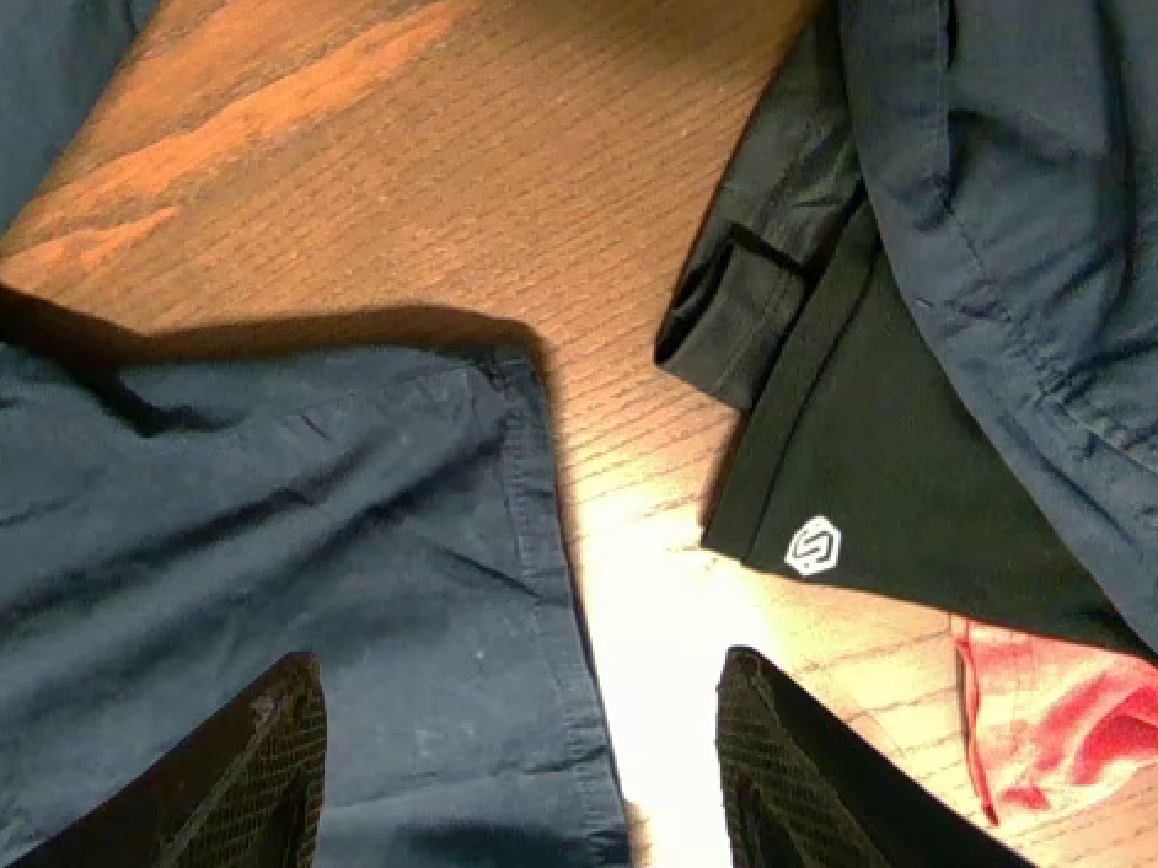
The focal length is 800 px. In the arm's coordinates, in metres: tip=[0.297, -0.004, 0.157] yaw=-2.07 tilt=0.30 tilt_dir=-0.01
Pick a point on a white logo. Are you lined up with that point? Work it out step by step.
White logo: pixel (815, 547)
Going straight down, the gripper lands at: (592, 444)
Offset right in the image ≈ 0.070 m
Offset up in the image ≈ -0.028 m
Image right, in the arm's axes = (cos(yaw), sin(yaw)) = (cos(-2.07), sin(-2.07)) = (-0.479, -0.878)
Image up, in the arm's axes = (-sin(yaw), cos(yaw)) = (0.878, -0.479)
Move = offset right × image right + offset up × image up = 0.070 × (-0.479, -0.878) + (-0.028) × (0.878, -0.479) = (-0.058, -0.048) m
Goal = tip + move = (0.297, -0.004) + (-0.058, -0.048) = (0.239, -0.052) m
Distance to move = √((-0.058)² + (-0.048)²) = 0.075 m
Lined up (within 0.02 m)? 0.075 ≥ 0.02, so no
